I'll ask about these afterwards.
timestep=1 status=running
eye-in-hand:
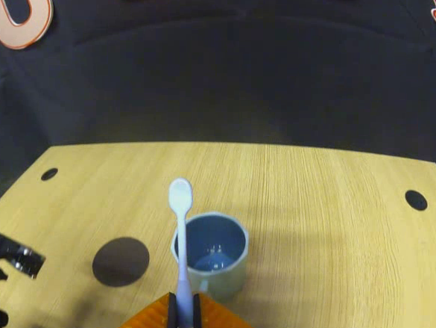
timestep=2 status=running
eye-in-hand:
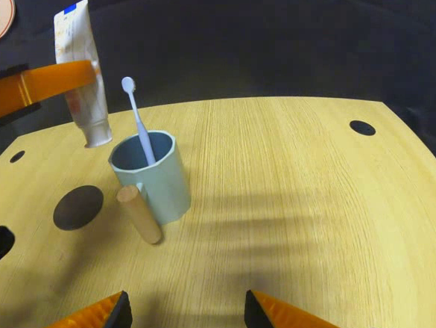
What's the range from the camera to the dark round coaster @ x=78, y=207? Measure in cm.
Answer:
roughly 30.3 centimetres
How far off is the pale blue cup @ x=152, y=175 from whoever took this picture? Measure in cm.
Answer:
roughly 22.1 centimetres
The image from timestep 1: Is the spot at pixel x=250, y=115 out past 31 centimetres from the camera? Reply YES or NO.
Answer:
YES
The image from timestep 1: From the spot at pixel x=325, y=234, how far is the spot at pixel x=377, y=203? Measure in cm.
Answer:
roughly 13.8 centimetres
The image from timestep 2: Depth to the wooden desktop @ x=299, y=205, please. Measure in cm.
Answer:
roughly 27.2 centimetres
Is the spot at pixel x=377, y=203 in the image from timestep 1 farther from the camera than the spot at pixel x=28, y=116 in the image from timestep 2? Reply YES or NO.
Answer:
NO
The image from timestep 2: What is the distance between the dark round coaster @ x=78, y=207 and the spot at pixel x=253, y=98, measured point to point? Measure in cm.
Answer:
roughly 44.0 centimetres
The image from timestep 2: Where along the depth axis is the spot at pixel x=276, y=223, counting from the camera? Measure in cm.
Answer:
roughly 25.4 centimetres
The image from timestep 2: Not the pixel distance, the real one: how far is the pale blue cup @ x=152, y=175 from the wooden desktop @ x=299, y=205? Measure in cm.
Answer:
roughly 17.4 centimetres
